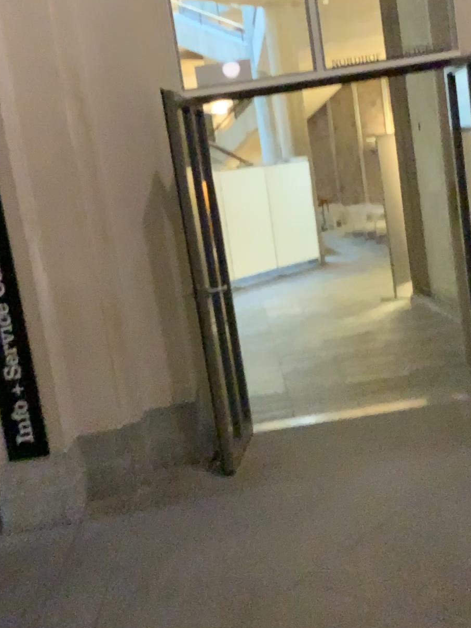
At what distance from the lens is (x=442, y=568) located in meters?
3.30

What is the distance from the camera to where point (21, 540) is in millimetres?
4276

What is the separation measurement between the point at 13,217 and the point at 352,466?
2226 mm

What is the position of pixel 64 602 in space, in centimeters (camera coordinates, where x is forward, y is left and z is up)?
(350, 71, -120)

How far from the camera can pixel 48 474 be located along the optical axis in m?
4.32

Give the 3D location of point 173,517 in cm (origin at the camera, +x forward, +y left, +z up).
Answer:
(427, 32, -103)

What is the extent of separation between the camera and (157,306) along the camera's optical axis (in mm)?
4855

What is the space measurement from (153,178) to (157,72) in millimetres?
624

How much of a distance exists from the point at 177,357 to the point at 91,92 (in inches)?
62.0

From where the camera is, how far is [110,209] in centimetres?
465

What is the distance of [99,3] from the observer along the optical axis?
458 centimetres

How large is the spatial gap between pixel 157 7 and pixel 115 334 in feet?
6.45

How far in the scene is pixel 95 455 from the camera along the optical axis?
4.64 m

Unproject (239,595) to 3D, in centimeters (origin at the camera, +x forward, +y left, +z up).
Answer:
(333, -2, -112)

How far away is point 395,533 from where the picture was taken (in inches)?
145

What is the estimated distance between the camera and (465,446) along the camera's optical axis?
4670 mm
